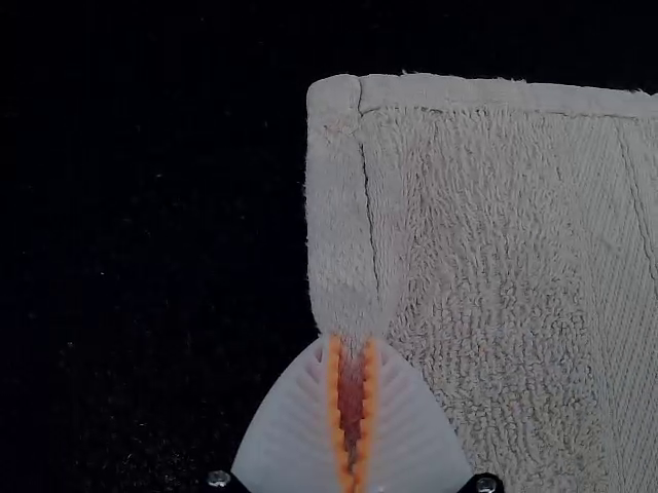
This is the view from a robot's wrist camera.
The nearer to the camera, of pixel x=557, y=83 and pixel x=146, y=461, is pixel x=146, y=461.
The distance from the camera to pixel x=110, y=396 is 11.8 cm.
In this image, the depth of pixel x=140, y=374 is roughly 12.0 cm.
